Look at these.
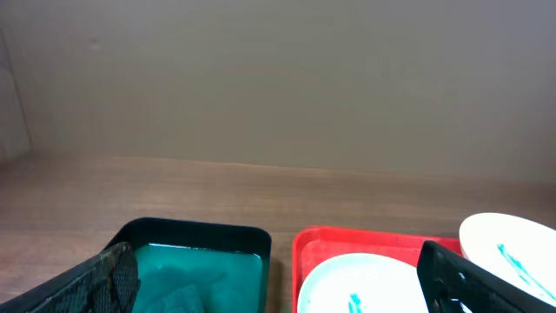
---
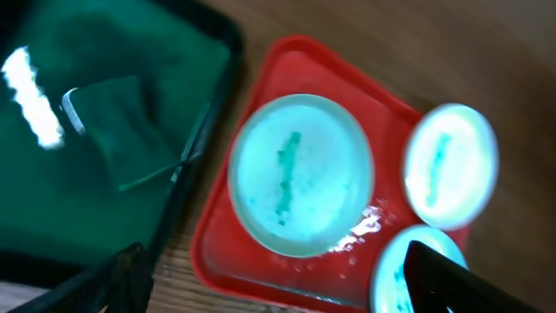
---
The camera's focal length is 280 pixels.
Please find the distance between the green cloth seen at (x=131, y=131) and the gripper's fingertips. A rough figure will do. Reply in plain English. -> Straight-line range from the fingertips to the green cloth seen at (x=131, y=131): 23 cm.
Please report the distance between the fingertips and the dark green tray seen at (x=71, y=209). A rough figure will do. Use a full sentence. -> The gap from the gripper tips to the dark green tray seen at (x=71, y=209) is around 24 cm.
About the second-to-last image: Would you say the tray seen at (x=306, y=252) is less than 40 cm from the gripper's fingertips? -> yep
